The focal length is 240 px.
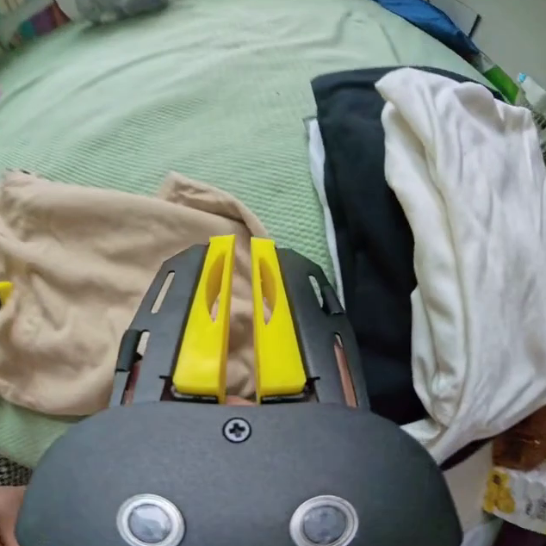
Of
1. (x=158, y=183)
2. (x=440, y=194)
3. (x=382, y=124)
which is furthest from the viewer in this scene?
(x=158, y=183)

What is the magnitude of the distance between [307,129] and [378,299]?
218mm

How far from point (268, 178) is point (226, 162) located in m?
0.056

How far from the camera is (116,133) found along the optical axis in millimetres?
265

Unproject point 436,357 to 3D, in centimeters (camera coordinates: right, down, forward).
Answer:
(9.6, 5.1, 12.0)

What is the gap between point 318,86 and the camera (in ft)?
0.662

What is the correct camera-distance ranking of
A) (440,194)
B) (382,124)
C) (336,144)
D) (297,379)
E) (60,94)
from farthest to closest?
(60,94) > (336,144) > (382,124) > (440,194) > (297,379)

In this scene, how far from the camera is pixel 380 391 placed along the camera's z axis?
143mm

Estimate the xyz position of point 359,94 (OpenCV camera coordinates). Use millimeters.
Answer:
(90, -171, 188)

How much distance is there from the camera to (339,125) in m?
0.189

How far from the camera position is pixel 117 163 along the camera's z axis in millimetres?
257

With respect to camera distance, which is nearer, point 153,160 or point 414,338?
point 414,338

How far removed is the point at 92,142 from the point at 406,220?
409 millimetres

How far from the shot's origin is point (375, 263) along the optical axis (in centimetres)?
17.0

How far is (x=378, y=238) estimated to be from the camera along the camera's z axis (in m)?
0.164

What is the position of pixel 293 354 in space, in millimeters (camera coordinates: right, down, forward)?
(6, 25, 71)

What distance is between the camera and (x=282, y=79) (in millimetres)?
311

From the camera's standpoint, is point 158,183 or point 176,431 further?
point 158,183

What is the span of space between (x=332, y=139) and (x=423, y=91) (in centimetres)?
9.1

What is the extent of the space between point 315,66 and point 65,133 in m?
0.463

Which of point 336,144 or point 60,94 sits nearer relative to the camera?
point 336,144

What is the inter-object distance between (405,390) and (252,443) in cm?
13.5

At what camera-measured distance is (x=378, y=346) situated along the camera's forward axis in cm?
15.5
